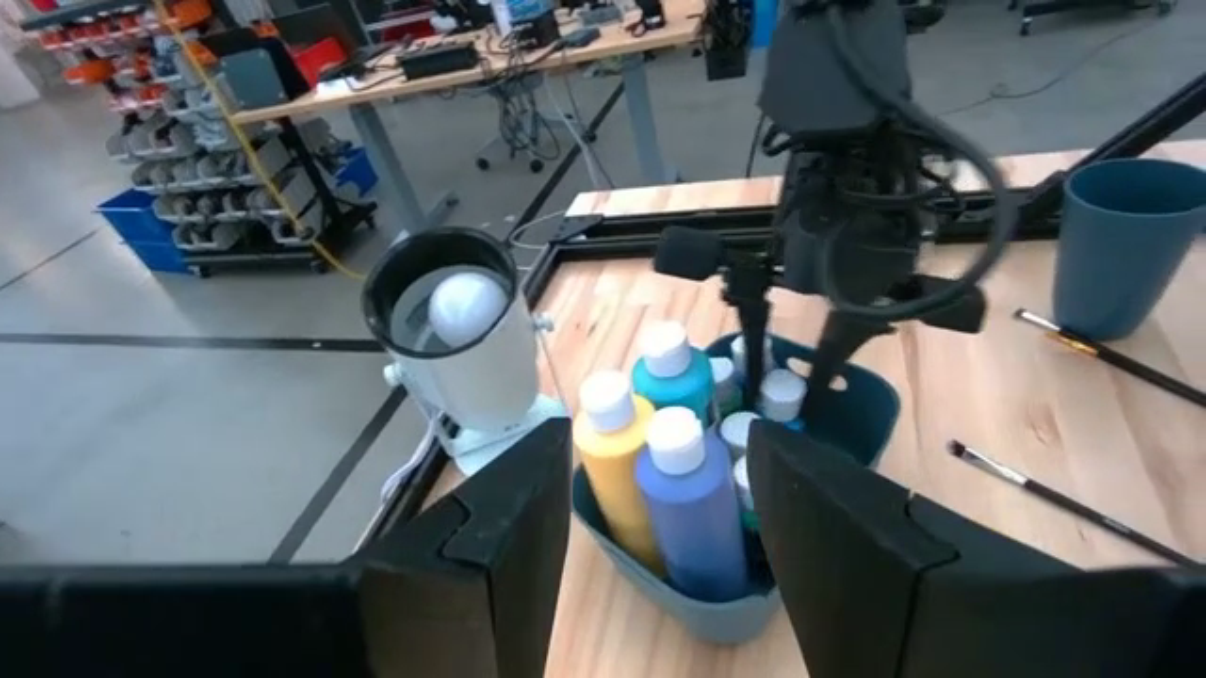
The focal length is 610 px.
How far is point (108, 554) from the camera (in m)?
1.80
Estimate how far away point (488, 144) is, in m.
3.68
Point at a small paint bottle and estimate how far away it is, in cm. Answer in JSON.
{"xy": [684, 469], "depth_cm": 30.7}
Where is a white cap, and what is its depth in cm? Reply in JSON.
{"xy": [675, 430], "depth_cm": 30.2}
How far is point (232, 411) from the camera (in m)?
2.22
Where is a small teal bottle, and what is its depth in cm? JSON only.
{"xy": [671, 370], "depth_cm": 35.6}
